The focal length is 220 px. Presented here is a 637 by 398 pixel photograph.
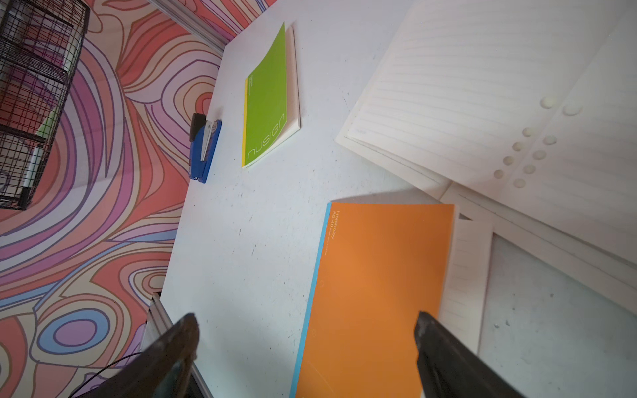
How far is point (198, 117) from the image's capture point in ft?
1.728

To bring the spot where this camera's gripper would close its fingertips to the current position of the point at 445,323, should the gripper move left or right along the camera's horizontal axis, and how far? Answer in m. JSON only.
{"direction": "right", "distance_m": 0.100}

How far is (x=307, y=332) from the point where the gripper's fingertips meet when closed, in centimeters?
16.7

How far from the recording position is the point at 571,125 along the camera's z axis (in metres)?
0.140

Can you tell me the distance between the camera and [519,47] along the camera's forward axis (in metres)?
0.164

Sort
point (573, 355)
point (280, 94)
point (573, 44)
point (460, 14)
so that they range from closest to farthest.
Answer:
point (573, 355) → point (573, 44) → point (460, 14) → point (280, 94)

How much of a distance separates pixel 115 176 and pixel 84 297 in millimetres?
280

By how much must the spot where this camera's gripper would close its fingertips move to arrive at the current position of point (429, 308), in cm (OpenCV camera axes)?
(9.0, 2.7, 7.3)

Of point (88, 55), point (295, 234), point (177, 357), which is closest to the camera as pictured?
point (177, 357)

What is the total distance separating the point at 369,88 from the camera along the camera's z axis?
0.855ft

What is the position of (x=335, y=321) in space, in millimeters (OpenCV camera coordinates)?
(25, 111, 217)

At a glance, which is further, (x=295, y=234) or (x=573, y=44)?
(x=295, y=234)

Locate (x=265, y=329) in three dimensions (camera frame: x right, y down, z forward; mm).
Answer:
(-57, 160, 292)

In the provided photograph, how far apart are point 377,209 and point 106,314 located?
28.59 inches

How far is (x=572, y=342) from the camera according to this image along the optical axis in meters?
0.125

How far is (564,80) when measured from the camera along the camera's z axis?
0.145 m

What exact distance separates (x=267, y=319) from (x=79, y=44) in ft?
2.038

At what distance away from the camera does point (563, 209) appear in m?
0.135

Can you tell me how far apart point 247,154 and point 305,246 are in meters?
0.224

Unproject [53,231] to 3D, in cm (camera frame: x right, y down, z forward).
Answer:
(-56.9, 6.8, 49.5)

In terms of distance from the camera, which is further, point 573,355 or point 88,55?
point 88,55

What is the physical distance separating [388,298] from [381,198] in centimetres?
8.6

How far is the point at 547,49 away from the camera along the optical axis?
0.154 metres

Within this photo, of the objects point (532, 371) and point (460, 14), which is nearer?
point (532, 371)

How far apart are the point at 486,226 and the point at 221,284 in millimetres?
384

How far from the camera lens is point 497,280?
15.1 centimetres

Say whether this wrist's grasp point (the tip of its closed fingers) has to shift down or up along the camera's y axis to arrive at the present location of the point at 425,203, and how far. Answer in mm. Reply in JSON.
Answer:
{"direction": "up", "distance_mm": 47}
